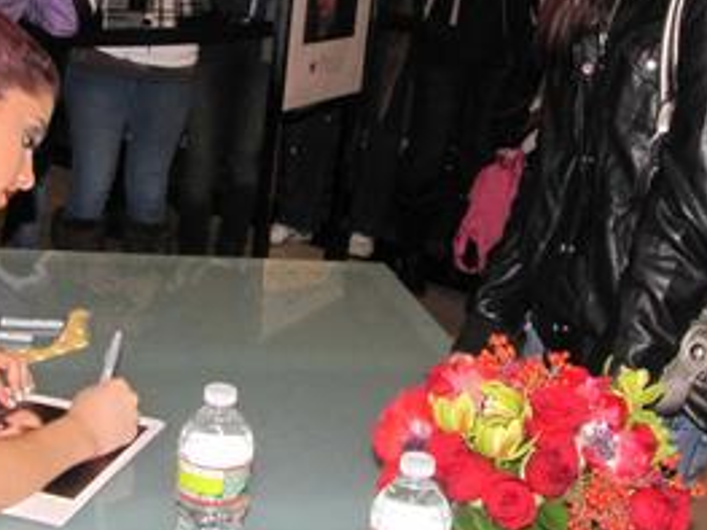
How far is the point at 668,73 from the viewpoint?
1675 mm

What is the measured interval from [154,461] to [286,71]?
2147mm

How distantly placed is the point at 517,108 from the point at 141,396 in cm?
310

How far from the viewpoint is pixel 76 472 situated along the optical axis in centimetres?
147

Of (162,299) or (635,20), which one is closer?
(635,20)

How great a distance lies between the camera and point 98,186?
3.48 meters

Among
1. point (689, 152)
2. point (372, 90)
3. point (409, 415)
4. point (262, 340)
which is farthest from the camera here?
point (372, 90)

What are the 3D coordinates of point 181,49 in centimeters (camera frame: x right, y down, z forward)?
(-46, -58, 353)

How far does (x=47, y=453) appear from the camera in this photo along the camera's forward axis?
140 centimetres

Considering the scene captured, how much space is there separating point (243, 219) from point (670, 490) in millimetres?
2925

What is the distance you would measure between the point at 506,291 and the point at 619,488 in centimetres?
92

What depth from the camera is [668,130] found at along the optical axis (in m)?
1.69

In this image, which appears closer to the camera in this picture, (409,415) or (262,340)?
(409,415)

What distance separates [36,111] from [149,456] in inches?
16.8

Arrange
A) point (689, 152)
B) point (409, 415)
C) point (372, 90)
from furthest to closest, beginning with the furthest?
point (372, 90) > point (689, 152) > point (409, 415)

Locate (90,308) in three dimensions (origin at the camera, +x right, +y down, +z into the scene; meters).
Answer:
(-0.40, 0.07, 2.01)

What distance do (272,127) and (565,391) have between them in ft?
7.90

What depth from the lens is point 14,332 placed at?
6.10 feet

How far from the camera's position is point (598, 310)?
1.80 meters

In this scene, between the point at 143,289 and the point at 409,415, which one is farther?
the point at 143,289

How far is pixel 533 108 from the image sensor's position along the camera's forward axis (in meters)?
4.58

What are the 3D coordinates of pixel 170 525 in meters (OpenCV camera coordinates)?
(-0.19, 0.27, 1.39)

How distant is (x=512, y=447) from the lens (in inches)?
46.6
